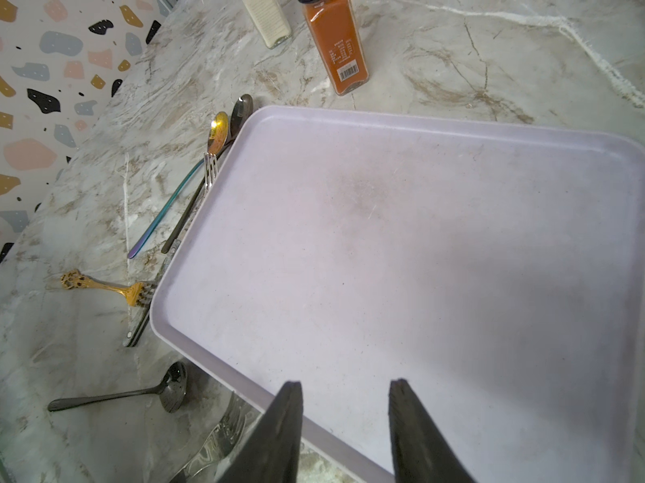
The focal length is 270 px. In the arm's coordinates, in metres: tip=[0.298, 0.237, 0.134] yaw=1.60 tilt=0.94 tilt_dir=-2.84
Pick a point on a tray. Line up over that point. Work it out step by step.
Tray: at (436, 252)
Going straight down, the gripper lands at: (402, 384)
Offset right in the image ≈ 0.035 m
Offset up in the image ≈ 0.089 m
Image right, in the arm's axes = (cos(yaw), sin(yaw)) = (cos(1.60), sin(1.60)) = (-0.029, 1.000)
Image up, in the arm's axes = (-sin(yaw), cos(yaw)) = (-1.000, -0.029)
Move = offset right * image right + offset up * image up = 0.035 * (-0.029, 1.000) + 0.089 * (-1.000, -0.029) = (-0.090, 0.032) m
Target = tip + move = (0.298, 0.237) + (-0.090, 0.032) = (0.208, 0.269) m
Length of the move = sqrt((-0.090)^2 + 0.032^2) = 0.096 m
Lined up before the move (within 0.02 m)? 0.096 >= 0.02, so no
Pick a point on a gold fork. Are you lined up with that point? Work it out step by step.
Gold fork: at (138, 294)
Going straight down, the gripper lands at: (402, 384)
Offset right in the image ≈ -0.291 m
Offset up in the image ≈ 0.081 m
Image right, in the arm's axes = (cos(yaw), sin(yaw)) = (cos(1.60), sin(1.60)) = (-0.029, 1.000)
Image up, in the arm's axes = (-sin(yaw), cos(yaw)) = (-1.000, -0.029)
Move = offset right * image right + offset up * image up = -0.291 * (-0.029, 1.000) + 0.081 * (-1.000, -0.029) = (-0.073, -0.293) m
Target = tip + move = (0.298, 0.237) + (-0.073, -0.293) = (0.225, -0.056) m
Length of the move = sqrt((-0.073)^2 + (-0.293)^2) = 0.302 m
Lined up (within 0.02 m)? 0.302 >= 0.02, so no
